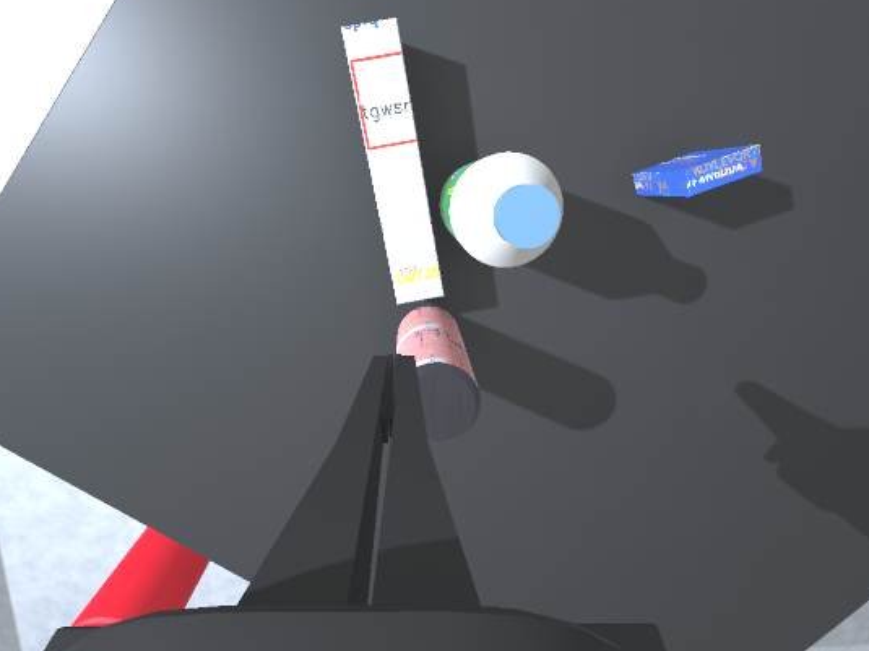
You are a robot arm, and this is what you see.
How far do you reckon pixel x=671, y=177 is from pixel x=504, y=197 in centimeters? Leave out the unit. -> 17.0
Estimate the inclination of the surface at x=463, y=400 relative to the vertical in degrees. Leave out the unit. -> 90
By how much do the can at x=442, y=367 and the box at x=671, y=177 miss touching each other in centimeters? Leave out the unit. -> 18.2
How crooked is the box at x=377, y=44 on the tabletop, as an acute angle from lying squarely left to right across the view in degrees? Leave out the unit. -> 80
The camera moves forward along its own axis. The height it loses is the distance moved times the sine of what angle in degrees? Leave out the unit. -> 72
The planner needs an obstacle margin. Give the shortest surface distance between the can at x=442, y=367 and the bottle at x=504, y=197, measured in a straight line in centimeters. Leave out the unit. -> 5.9
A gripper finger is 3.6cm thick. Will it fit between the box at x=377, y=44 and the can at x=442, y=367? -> No.
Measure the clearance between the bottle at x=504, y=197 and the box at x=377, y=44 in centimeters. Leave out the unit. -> 1.0
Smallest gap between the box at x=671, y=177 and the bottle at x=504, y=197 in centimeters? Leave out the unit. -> 9.4
